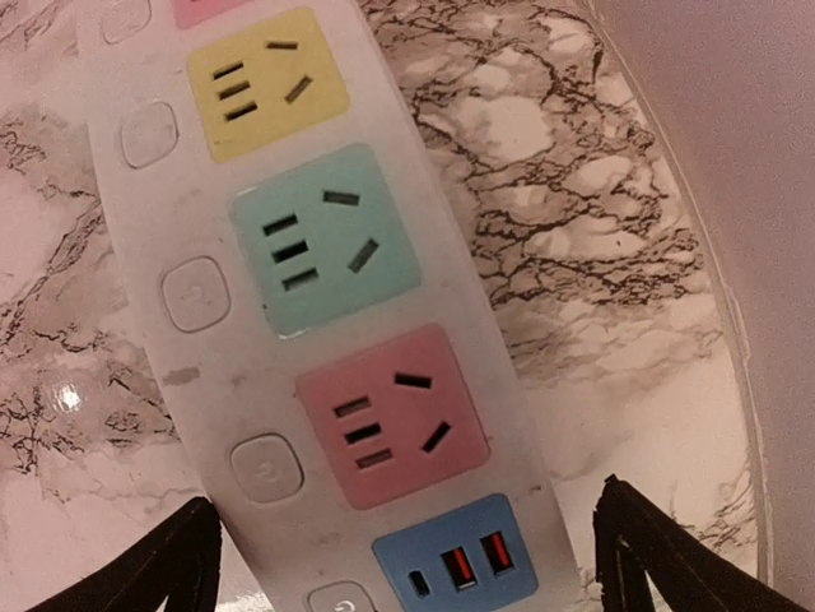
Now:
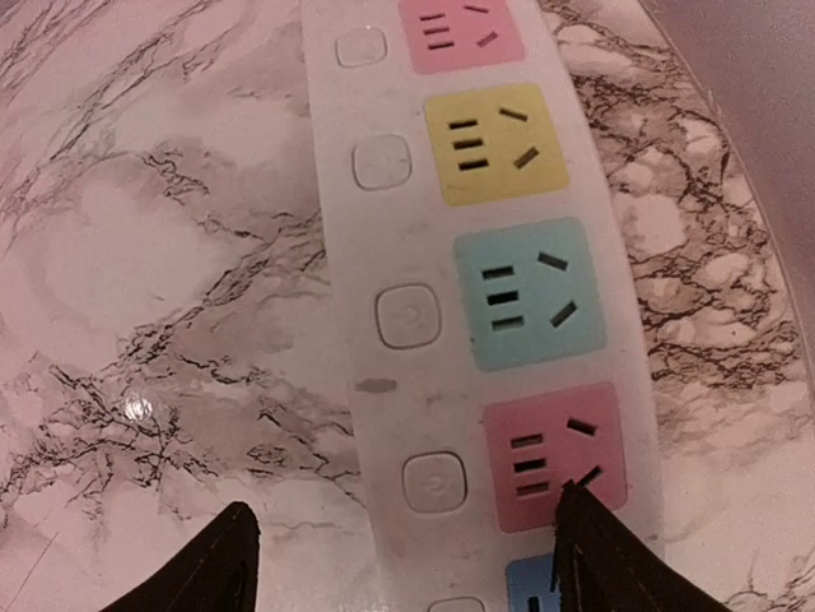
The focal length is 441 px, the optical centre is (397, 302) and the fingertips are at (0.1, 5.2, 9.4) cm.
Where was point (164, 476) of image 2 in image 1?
[39, 459]
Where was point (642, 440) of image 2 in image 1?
[493, 383]
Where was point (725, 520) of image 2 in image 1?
[632, 452]
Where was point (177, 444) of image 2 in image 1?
[44, 423]
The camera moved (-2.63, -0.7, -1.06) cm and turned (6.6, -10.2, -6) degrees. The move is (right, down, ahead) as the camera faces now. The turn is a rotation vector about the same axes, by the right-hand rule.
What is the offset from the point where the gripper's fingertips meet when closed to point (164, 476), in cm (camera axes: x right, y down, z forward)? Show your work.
Match in image 1: (39, 459)
Lens distortion: too large to triangulate
Depth ≈ 14.2 cm
Right of the camera ≈ -8.8 cm
Down from the camera ≈ 6.5 cm
From the fingertips = (right, down, depth) − fingertips = (-8.8, 6.5, 14.2) − (0.1, 5.2, 9.4) = (-8.9, 1.3, 4.8) cm
Would closing now pinch that exact spot? no
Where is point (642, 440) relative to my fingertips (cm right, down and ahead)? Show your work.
Match in image 1: (493, 383)
Lens distortion: too large to triangulate
Depth ≈ 9.3 cm
Right of the camera ≈ 6.0 cm
Down from the camera ≈ 3.4 cm
From the fingertips = (right, down, depth) − fingertips = (6.0, 3.4, 9.3) − (0.1, 5.2, 9.4) = (5.9, -1.8, -0.1) cm
Would closing now pinch that exact spot? no
